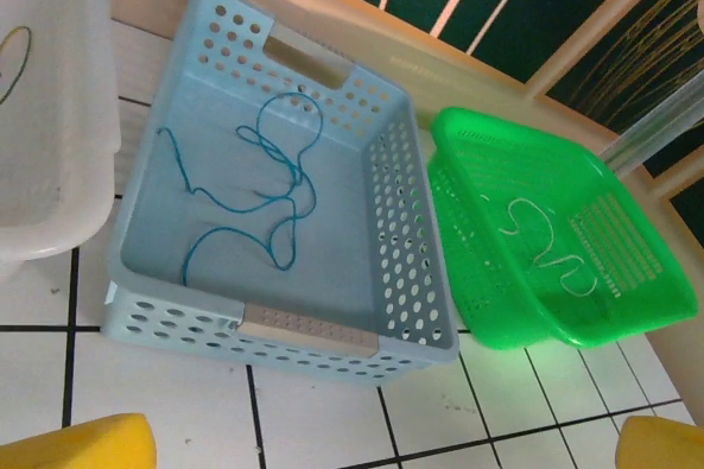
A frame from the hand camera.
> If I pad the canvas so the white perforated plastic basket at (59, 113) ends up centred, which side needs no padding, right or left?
right
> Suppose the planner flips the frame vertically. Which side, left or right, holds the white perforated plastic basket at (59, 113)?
left
